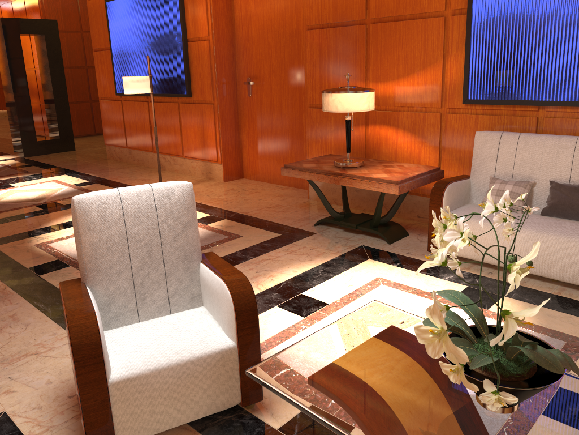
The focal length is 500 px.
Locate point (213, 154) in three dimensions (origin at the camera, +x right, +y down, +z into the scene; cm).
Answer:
(-103, -57, 675)

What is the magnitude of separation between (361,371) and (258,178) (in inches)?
206

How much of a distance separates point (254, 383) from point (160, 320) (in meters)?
0.51

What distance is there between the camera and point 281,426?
213cm

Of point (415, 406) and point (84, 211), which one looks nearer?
point (415, 406)

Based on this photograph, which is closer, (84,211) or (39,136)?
(84,211)

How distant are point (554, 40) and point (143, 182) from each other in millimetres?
5228

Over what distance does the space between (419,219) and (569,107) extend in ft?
5.38

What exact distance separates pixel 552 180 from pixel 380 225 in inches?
55.8

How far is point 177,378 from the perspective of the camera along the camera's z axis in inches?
79.0

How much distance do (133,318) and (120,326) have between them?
6 cm

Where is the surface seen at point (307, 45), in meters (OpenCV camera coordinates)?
(0.19, -1.59, 5.26)

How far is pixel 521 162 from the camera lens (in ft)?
12.2

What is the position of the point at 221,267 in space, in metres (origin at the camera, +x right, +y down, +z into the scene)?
(-0.31, 0.32, 2.32)

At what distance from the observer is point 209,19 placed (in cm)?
628

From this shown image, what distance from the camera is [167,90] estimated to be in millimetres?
7102

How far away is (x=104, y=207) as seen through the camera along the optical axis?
7.23ft

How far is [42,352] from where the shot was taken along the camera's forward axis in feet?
9.07

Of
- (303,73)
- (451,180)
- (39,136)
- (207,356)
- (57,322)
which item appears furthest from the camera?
(39,136)

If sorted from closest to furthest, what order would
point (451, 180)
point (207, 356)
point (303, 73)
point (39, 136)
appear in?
point (207, 356), point (451, 180), point (303, 73), point (39, 136)

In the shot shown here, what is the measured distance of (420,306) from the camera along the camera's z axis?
10.3 feet

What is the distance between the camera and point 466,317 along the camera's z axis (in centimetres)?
298

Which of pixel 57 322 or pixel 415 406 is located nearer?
pixel 415 406
